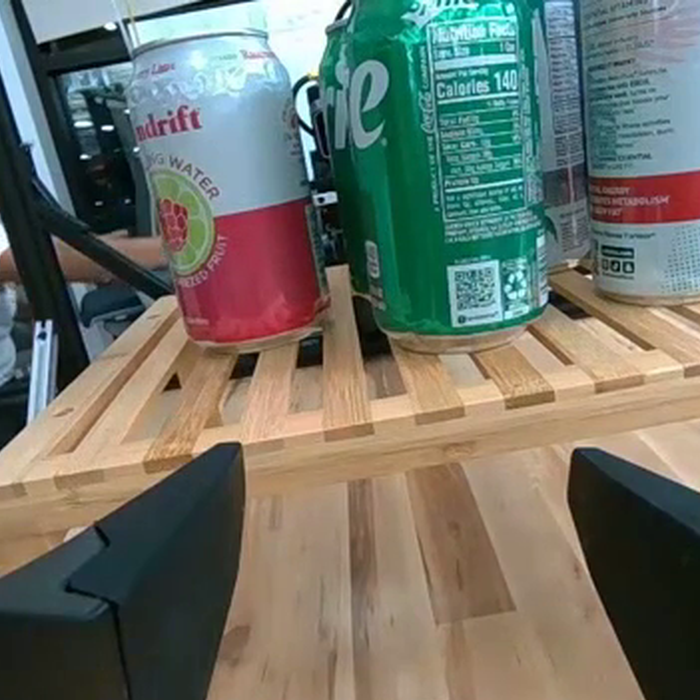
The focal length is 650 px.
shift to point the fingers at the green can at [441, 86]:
0.013m right; 0.064m up
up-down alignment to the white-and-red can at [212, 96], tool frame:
0.063m up
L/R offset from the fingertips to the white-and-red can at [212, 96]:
0.066m left
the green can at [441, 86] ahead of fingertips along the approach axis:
0.117m
